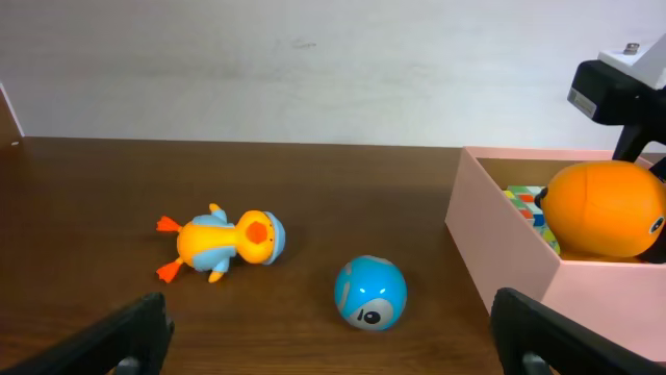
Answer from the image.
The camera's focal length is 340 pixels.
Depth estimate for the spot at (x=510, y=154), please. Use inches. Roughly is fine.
15
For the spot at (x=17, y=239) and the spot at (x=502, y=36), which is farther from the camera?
spot at (x=502, y=36)
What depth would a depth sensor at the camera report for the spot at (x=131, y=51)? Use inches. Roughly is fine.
21
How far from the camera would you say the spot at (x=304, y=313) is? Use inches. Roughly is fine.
12
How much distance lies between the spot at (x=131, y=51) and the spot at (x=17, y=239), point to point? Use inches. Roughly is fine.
13
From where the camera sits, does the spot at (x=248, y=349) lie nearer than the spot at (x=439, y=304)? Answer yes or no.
yes
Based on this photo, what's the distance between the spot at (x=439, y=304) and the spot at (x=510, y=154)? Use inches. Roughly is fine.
7
